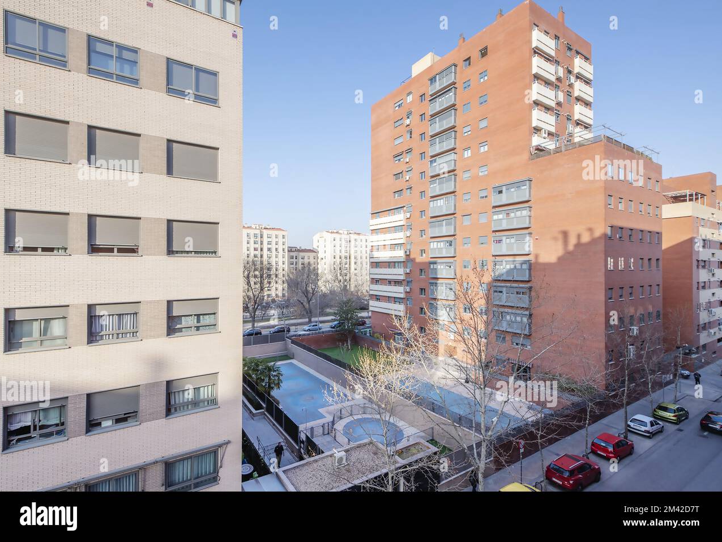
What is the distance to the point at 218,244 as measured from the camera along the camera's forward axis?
12472 mm

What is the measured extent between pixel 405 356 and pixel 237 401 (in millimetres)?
7146

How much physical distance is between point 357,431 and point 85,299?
54.2 ft

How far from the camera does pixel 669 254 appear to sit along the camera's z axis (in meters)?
35.5

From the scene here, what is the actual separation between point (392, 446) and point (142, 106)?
16064 mm

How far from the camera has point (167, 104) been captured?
11.7 meters

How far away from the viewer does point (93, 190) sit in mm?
10438

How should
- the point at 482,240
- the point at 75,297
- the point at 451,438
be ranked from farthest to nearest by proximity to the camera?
the point at 482,240 > the point at 451,438 > the point at 75,297

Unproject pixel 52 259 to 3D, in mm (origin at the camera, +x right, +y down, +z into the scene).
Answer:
(-8509, -320, 9989)

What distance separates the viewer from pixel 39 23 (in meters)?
9.94

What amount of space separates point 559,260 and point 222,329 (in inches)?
920

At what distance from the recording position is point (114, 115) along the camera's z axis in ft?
35.5

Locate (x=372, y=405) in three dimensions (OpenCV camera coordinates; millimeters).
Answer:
(736, 8368, 22628)

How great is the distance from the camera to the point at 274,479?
1448 cm

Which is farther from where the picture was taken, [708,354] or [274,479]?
[708,354]

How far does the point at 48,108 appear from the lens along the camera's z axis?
32.7 ft

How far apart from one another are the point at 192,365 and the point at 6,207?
654cm

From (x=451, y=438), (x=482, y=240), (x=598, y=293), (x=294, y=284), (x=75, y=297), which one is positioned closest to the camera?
(x=75, y=297)

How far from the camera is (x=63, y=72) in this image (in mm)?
10138

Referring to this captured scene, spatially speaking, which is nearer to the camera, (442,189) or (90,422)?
(90,422)

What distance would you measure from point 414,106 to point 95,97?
1378 inches

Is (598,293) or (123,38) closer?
(123,38)

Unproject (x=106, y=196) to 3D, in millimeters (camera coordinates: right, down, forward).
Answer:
(-7464, -2181, 10618)
